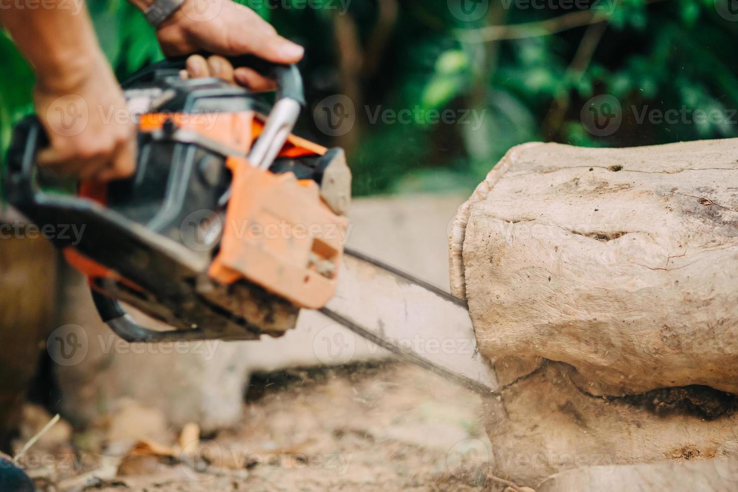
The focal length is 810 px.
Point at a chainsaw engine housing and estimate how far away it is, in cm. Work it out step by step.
Pixel: (202, 215)
Opposite edges: (9, 170), (340, 247)
Size in pixels = sqrt((340 - 9)^2 + (247 - 170)^2) = 340 px
True size ≈ 36.2 cm
Distance = focal length * true size / size in pixels = 810 * 36.2 / 340 = 86.2 cm
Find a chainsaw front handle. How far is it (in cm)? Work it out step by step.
Pixel: (260, 65)
Opposite edges: (131, 75), (301, 78)
Size in pixels = sqrt((301 - 131)^2 + (78 - 75)^2) = 170 px
True size ≈ 20.9 cm
Distance = focal length * true size / size in pixels = 810 * 20.9 / 170 = 99.6 cm
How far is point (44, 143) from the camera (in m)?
0.801
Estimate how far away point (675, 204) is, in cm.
101.0
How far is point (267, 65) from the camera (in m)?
1.028
